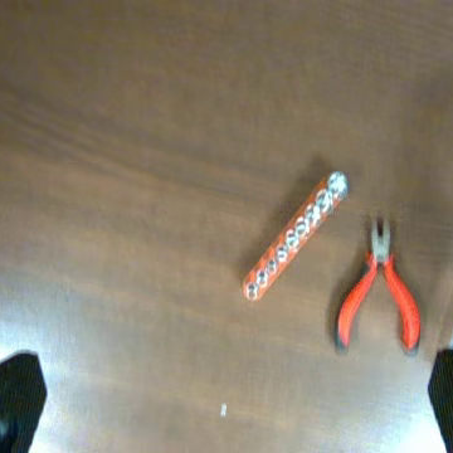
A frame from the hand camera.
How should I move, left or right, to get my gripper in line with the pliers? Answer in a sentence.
The lateral correction needed for the pliers is to the right.
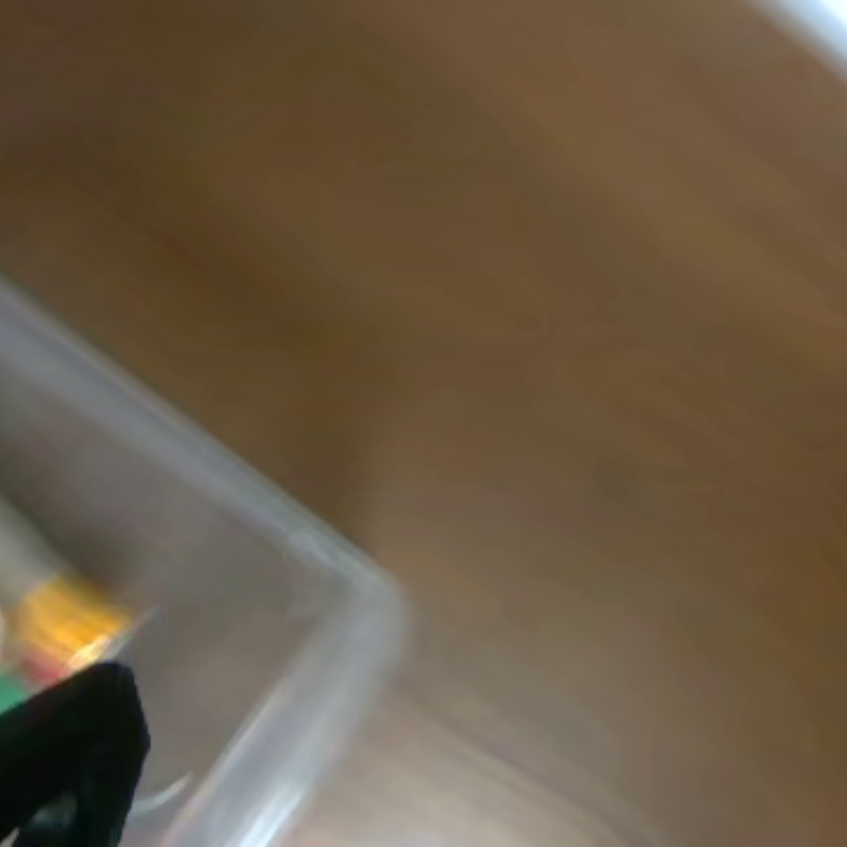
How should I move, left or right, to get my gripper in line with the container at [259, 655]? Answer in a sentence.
The lateral correction needed for the container is to the left.
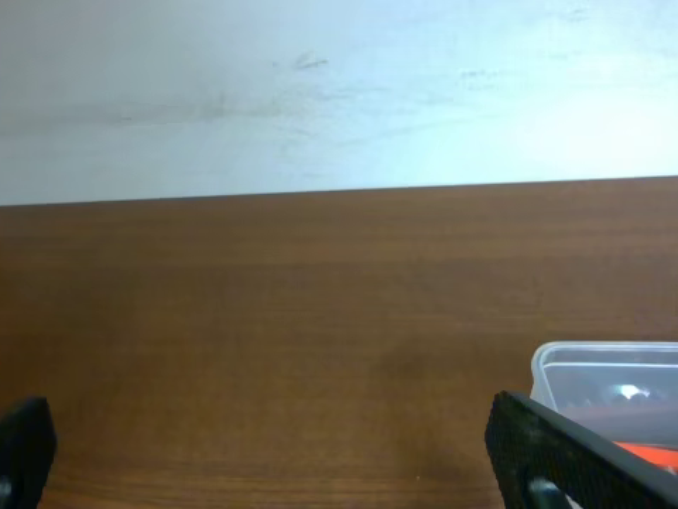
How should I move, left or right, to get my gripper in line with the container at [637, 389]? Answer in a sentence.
The lateral correction needed for the container is to the right.
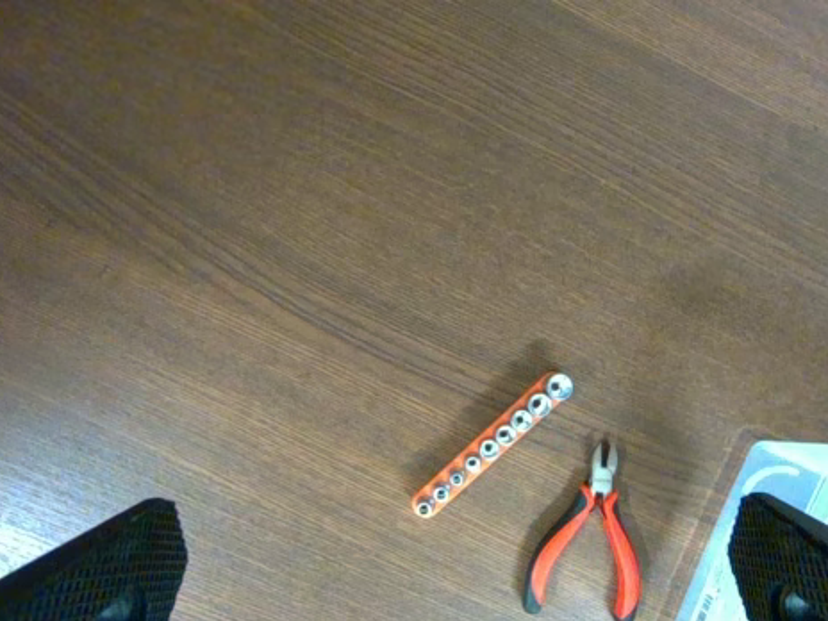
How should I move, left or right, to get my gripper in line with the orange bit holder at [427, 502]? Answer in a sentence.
The lateral correction needed for the orange bit holder is to the left.
